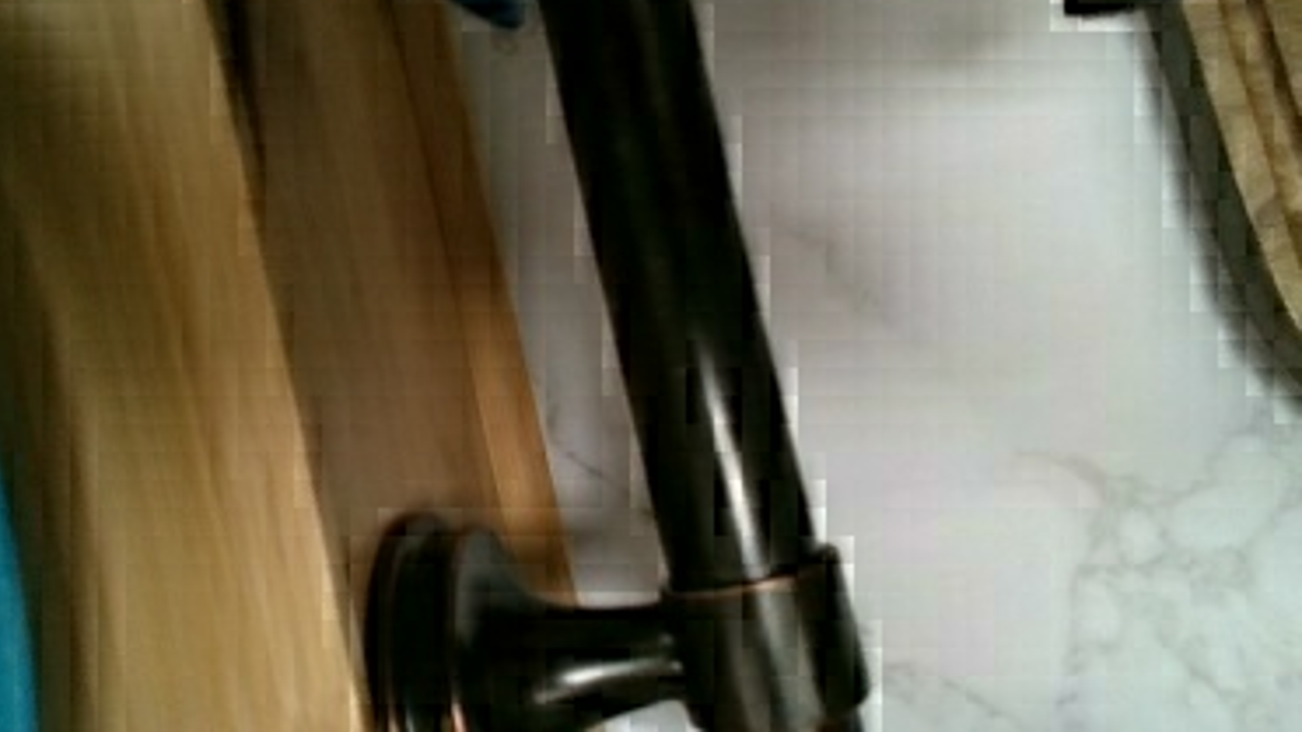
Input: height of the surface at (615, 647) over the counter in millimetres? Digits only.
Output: 90
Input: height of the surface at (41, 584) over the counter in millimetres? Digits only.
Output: 132
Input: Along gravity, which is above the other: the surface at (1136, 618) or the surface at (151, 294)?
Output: surface at (151, 294)
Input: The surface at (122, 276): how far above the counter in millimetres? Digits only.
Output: 130
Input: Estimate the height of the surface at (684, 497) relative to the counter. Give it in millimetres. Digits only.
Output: 88
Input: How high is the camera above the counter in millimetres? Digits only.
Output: 235
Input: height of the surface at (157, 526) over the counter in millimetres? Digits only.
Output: 130
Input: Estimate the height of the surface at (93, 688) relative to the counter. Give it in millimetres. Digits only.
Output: 131
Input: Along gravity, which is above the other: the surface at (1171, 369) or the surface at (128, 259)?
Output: surface at (128, 259)
